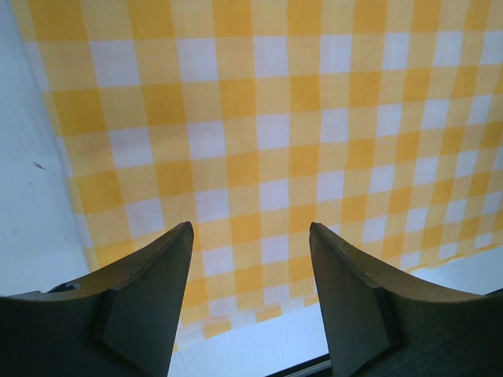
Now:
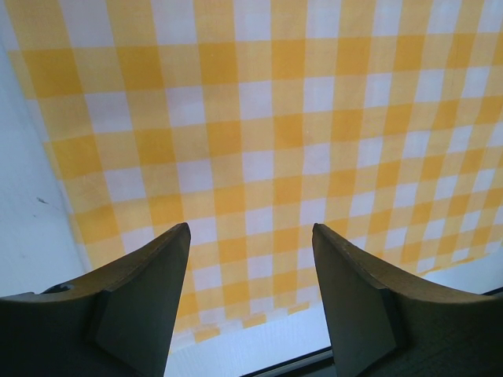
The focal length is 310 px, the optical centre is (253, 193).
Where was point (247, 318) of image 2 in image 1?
[260, 310]
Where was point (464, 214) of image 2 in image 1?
[486, 195]
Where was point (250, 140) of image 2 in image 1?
[265, 102]
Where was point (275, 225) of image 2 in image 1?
[291, 201]
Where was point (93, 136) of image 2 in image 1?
[97, 90]
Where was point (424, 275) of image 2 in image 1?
[444, 263]
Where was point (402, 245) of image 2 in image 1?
[422, 228]
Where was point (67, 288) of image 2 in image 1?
on the gripper
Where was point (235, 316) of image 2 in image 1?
[248, 307]
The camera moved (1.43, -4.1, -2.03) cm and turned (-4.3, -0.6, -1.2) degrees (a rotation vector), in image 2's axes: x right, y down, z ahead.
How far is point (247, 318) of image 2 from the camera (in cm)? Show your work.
In image 1: (260, 310)
Lens distortion: small
Without the rotation = (260, 310) rotated by (4.3, 0.6, 1.2) degrees = (261, 284)
Disparity in y = 284 - 318 = -34 px
Pixels from centre = 284 - 193 = 91 px
Depth = (focal length · move down - pixels from centre · move ahead) / disparity = (310 · (-4.1) - 91 · (-2.03)) / (-34) = (-1271 - (-184.73)) / (-34) = -1086.27 / (-34) = 31.9 cm
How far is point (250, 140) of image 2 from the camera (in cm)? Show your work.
In image 1: (265, 102)
Lens distortion: small
Without the rotation = (265, 102) rotated by (4.3, 0.6, 1.2) degrees = (271, 76)
Disparity in y = 76 - 140 = -64 px
Pixels from centre = 76 - 193 = -117 px
Depth = (focal length · move down - pixels from centre · move ahead) / disparity = (310 · (-4.1) - (-117) · (-2.03)) / (-64) = (-1271 - 237.51) / (-64) = -1508.51 / (-64) = 23.6 cm
